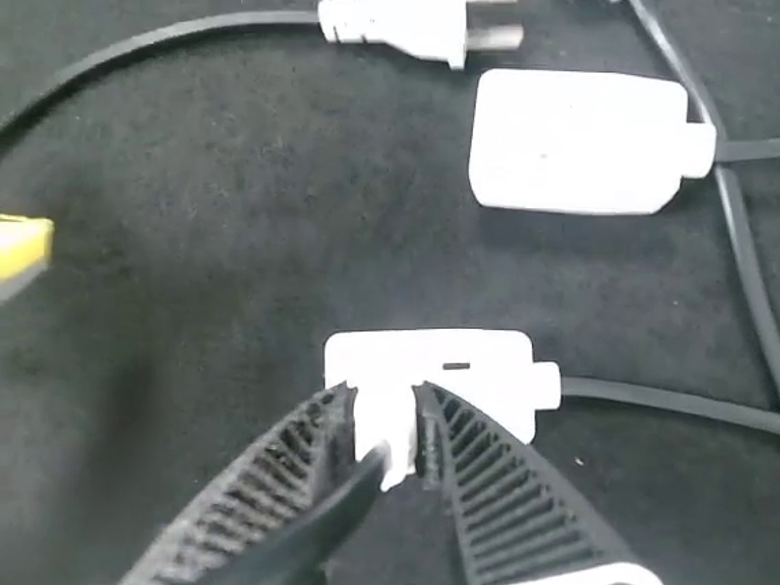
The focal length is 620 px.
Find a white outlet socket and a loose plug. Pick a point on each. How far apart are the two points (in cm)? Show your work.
White outlet socket: at (436, 371), depth ≈ 14.5 cm
Loose plug: at (413, 22), depth ≈ 16.1 cm
Offset across the image ≈ 8.9 cm
Depth offset = 16.1 - 14.5 = 1.6 cm
Straight-line distance = √(offset across the image² + depth offset²) = √(8.9² + 1.6²) = 9.0 cm
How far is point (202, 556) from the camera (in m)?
0.08
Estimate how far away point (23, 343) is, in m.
0.18
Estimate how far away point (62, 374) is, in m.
0.18
